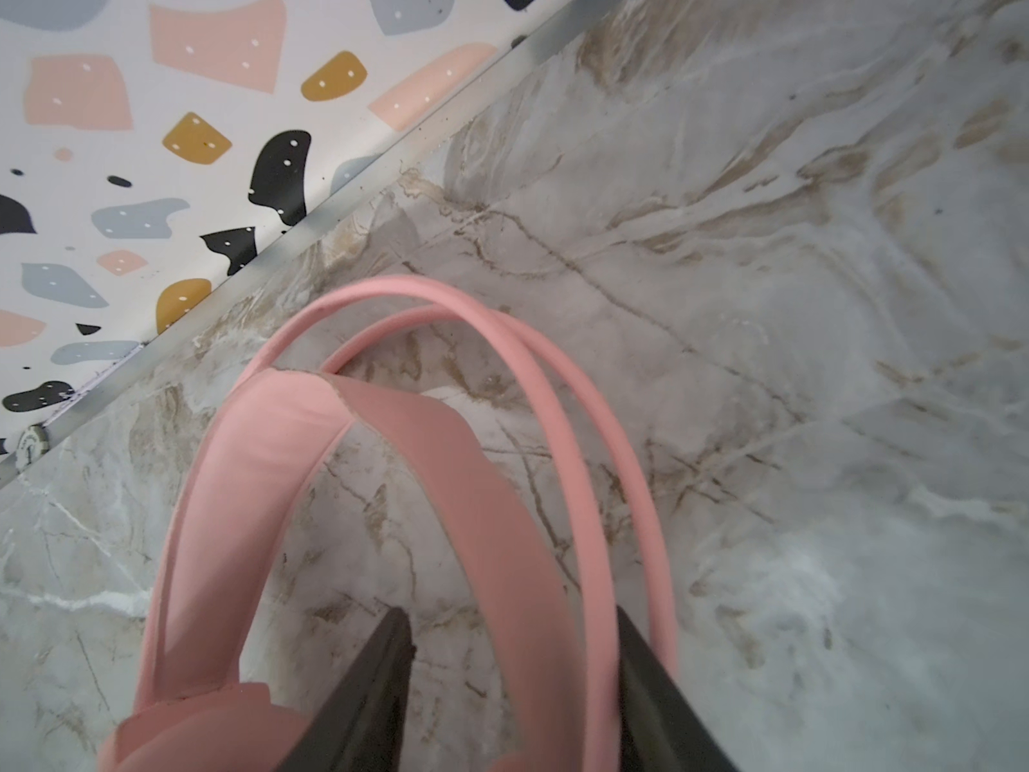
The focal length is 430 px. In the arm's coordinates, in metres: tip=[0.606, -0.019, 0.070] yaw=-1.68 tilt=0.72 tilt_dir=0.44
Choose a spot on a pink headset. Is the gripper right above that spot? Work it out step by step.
Pink headset: pixel (290, 430)
Spot straight below the gripper: (564, 569)
Error right in the image ≈ -0.086 m
Error up in the image ≈ 0.043 m
Image right, in the arm's axes = (cos(yaw), sin(yaw)) = (cos(-1.68), sin(-1.68)) = (-0.109, -0.994)
Image up, in the arm's axes = (-sin(yaw), cos(yaw)) = (0.994, -0.109)
Move = error right · image right + error up · image up = -0.086 · (-0.109, -0.994) + 0.043 · (0.994, -0.109) = (0.052, 0.081) m
Target = tip + move = (0.606, -0.019) + (0.052, 0.081) = (0.658, 0.062) m
Length of the move = √(0.052² + 0.081²) = 0.096 m
Lined up (within 0.02 m)? 0.096 ≥ 0.02, so no
